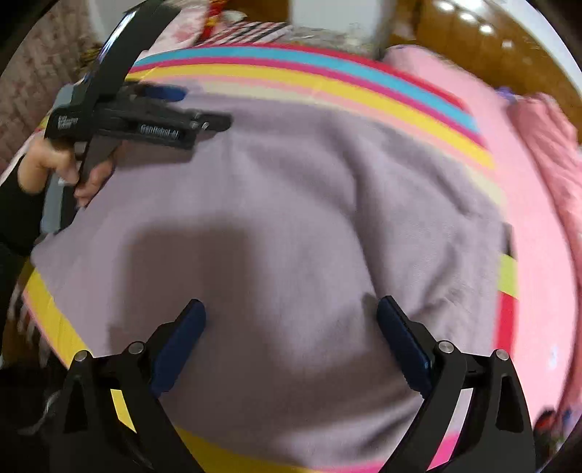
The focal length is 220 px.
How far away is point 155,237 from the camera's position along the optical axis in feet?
0.457

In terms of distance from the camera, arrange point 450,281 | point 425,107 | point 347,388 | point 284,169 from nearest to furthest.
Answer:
point 347,388
point 450,281
point 284,169
point 425,107

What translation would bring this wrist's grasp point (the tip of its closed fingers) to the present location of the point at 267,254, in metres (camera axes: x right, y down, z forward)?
(-0.017, -0.029, 0.004)

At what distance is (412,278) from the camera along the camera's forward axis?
12.4 cm

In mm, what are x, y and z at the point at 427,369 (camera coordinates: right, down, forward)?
(52, 50, 66)

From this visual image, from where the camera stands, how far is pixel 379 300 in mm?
123

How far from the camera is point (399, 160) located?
159 millimetres

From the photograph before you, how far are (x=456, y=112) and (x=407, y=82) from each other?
9.9cm

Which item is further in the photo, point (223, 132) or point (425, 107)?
point (425, 107)

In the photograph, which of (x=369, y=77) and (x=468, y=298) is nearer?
(x=468, y=298)

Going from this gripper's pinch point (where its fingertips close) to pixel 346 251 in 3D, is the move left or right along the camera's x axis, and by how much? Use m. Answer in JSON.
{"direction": "right", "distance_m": 0.030}

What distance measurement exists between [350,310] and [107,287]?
0.171 m

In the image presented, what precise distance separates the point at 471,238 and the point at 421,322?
8.7cm

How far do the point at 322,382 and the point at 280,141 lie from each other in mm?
173

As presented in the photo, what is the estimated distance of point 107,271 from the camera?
0.417 feet

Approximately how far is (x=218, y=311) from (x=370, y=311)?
8.7 centimetres

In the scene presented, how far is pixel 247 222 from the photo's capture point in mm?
142

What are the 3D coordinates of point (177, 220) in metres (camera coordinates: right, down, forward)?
(-0.084, -0.015, 0.145)

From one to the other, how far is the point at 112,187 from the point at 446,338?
29.6 centimetres

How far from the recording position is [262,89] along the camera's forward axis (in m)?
0.230

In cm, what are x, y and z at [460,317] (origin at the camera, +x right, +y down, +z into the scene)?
(10.9, 5.0, 11.2)

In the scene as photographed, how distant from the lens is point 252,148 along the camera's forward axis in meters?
0.169

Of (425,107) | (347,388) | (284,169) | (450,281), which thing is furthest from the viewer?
(425,107)

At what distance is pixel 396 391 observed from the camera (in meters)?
0.095

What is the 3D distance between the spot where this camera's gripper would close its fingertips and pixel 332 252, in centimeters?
3.7

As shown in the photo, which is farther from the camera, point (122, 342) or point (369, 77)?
point (369, 77)

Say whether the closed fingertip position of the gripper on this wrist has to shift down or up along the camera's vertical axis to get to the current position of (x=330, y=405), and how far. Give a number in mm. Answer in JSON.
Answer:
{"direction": "down", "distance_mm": 50}
